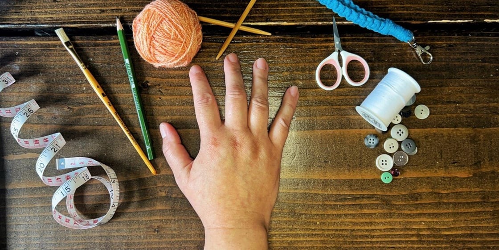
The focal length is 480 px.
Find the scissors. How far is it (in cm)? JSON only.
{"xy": [344, 62], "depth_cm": 56.8}
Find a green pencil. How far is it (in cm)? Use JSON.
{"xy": [134, 89], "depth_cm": 55.9}
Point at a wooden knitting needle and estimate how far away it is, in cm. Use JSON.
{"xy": [232, 25], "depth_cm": 56.1}
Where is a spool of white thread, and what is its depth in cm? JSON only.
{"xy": [388, 98], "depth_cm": 54.1}
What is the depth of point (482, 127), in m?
0.57
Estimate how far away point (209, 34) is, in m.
0.57
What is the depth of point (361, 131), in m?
0.57
